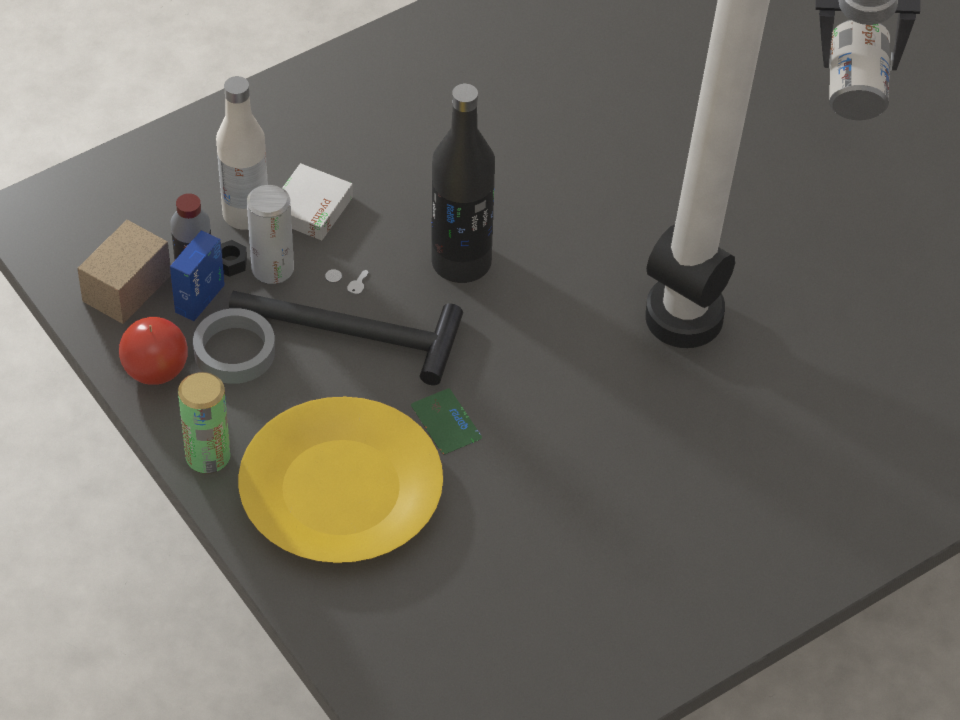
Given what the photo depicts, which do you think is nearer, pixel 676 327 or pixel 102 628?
pixel 676 327

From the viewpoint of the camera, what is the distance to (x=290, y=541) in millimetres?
3052

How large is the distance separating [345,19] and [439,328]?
1.350 metres

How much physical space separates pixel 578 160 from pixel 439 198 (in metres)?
0.304

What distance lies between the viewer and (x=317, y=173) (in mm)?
3396

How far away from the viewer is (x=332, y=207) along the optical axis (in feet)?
11.025

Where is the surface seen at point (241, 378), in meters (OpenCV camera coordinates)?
(-0.289, 0.022, 3.210)

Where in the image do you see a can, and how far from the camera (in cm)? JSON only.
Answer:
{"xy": [270, 234], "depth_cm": 323.6}

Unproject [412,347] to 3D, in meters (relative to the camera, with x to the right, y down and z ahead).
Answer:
(-0.083, -0.015, 3.243)

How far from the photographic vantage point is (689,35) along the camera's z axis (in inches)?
141.84

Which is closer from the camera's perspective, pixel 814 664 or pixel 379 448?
pixel 379 448

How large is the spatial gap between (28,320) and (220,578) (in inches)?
22.36

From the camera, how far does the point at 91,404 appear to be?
12.968 ft

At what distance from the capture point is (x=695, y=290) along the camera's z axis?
317.4 cm

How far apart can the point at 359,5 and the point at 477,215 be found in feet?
4.421

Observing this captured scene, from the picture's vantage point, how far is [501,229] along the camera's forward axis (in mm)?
3378

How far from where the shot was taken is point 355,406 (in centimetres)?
317.3

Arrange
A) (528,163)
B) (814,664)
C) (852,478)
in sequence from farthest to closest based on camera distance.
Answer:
1. (814,664)
2. (528,163)
3. (852,478)
